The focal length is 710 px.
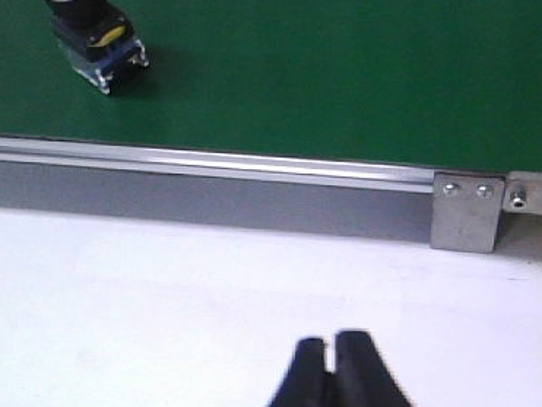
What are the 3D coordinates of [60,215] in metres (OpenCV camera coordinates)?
(-0.124, 0.007, 0.440)

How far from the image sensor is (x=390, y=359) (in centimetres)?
35.6

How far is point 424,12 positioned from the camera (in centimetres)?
38.7

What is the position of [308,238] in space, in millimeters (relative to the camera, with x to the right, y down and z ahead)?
(21, 20, 403)

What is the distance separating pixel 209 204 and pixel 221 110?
7.5cm

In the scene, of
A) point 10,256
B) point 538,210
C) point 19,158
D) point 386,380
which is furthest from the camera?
point 10,256

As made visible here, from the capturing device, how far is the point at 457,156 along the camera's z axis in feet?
1.09

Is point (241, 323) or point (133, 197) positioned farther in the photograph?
point (133, 197)

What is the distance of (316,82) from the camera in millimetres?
372

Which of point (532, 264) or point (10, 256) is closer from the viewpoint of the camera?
point (532, 264)

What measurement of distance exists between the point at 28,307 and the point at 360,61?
0.22 metres

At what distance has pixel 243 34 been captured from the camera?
1.311 feet

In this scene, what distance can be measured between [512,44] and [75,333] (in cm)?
27.7

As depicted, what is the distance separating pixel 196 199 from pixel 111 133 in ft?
0.25

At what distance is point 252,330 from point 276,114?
0.373 ft

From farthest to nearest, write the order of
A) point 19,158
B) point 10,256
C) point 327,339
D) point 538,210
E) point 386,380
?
1. point 10,256
2. point 19,158
3. point 327,339
4. point 538,210
5. point 386,380

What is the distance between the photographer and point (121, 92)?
1.277ft

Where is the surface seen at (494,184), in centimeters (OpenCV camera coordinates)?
(10.4, -0.9, 32.7)

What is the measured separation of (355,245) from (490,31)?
5.38 inches

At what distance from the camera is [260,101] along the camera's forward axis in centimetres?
37.1

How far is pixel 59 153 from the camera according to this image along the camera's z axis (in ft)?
1.26

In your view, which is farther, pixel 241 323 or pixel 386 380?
pixel 241 323

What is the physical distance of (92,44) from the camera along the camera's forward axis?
0.36 meters
